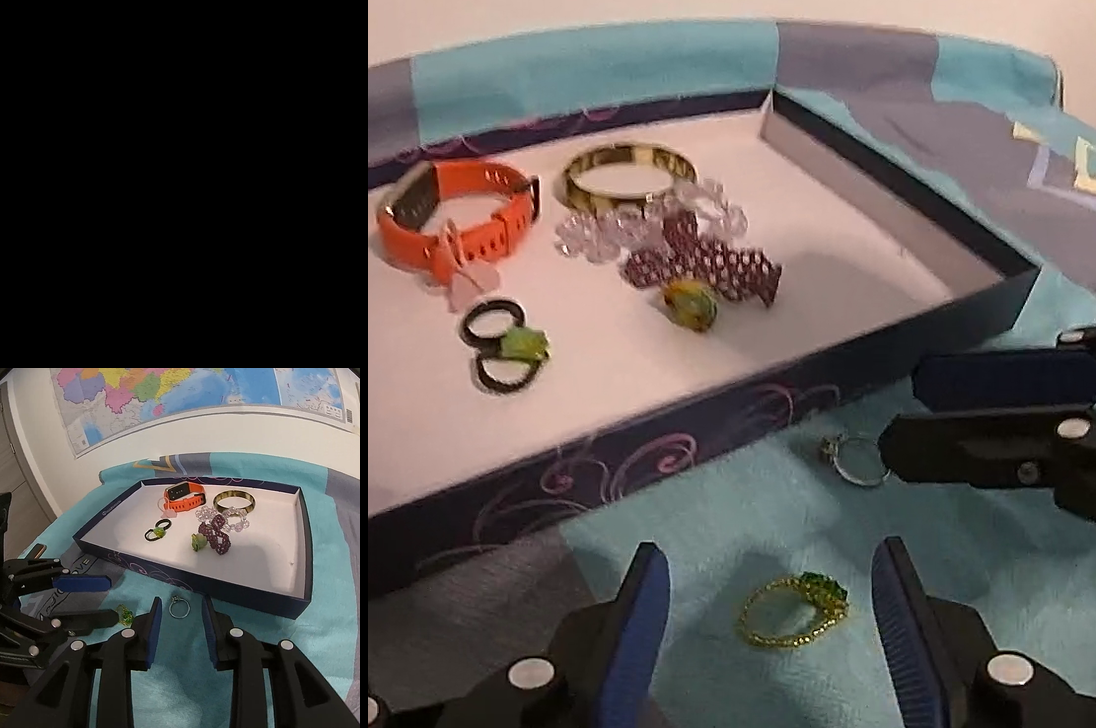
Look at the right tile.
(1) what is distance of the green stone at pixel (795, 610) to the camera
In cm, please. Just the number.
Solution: 14.1
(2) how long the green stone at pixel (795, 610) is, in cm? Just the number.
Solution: 2.8
